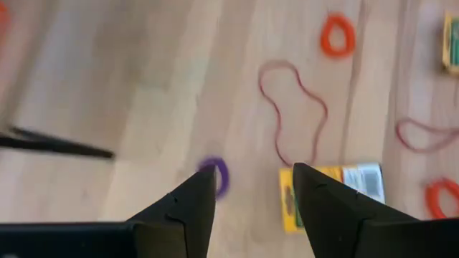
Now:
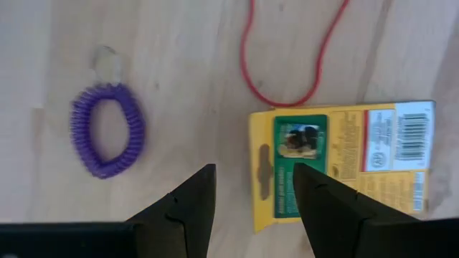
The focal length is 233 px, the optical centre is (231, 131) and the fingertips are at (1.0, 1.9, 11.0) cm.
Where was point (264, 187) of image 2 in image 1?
[288, 208]
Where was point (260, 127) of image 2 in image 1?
[285, 176]
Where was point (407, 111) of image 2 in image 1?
[364, 168]
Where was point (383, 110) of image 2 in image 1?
[350, 167]
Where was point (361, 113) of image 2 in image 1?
[338, 169]
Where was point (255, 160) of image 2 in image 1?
[283, 194]
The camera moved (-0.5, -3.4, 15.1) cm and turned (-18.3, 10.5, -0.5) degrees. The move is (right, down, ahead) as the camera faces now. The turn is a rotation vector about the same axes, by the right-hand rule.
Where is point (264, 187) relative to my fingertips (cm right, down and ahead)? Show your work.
Match in image 1: (288, 208)
Lens distortion: small
Without the rotation = (288, 208) rotated by (18.3, -10.5, 0.5) degrees = (242, 130)
Parallax in y = 130 - 187 = -57 px
Pixels from centre = 130 - 131 = -1 px
Depth = (focal length * move down - pixels from centre * move ahead) / parallax = (233 * (-3.4) - (-1) * 15.1) / (-57) = (-792.2 - (-15.1)) / (-57) = -777.1 / (-57) = 13.6 cm
Right of the camera = (x - centre x) * depth / focal length = (264 - 231) * 13.6 / 233 = 1.9 cm
Down from the camera = (y - centre y) * depth / focal length = (187 - 131) * 13.6 / 233 = 3.3 cm
Offset = (right, down, depth) - fingertips = (1.9, 3.3, 13.6) - (1.0, 1.9, 11.0) = (0.9, 1.4, 2.6) cm
Would closing now pinch that exact spot? no
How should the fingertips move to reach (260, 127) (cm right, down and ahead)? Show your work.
Match in image 1: (285, 176)
Lens distortion: small
Without the rotation = (285, 176) rotated by (18.3, -10.5, 0.5) degrees = (241, 101)
Parallax in y = 101 - 127 = -26 px
Pixels from centre = 101 - 131 = -30 px
Depth = (focal length * move down - pixels from centre * move ahead) / parallax = (233 * (-3.4) - (-30) * 15.1) / (-26) = (-792.2 - (-453)) / (-26) = -339.2 / (-26) = 13.0 cm
Right of the camera = (x - centre x) * depth / focal length = (260 - 231) * 13.0 / 233 = 1.6 cm
Down from the camera = (y - centre y) * depth / focal length = (127 - 131) * 13.0 / 233 = -0.2 cm
Offset = (right, down, depth) - fingertips = (1.6, -0.2, 13.0) - (1.0, 1.9, 11.0) = (0.6, -2.1, 2.0) cm
Would closing now pinch that exact spot? no
